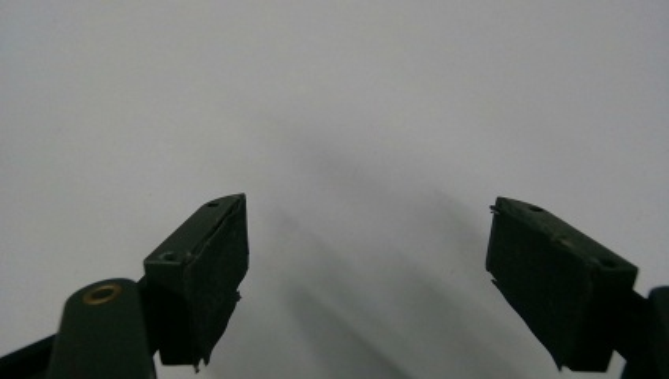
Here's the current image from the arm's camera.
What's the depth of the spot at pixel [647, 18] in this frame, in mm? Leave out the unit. 200
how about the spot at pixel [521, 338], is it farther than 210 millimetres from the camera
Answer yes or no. No
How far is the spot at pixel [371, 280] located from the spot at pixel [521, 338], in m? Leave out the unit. 0.054
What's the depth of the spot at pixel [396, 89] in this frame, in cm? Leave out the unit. 17.0
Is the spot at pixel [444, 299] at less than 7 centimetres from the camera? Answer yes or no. No
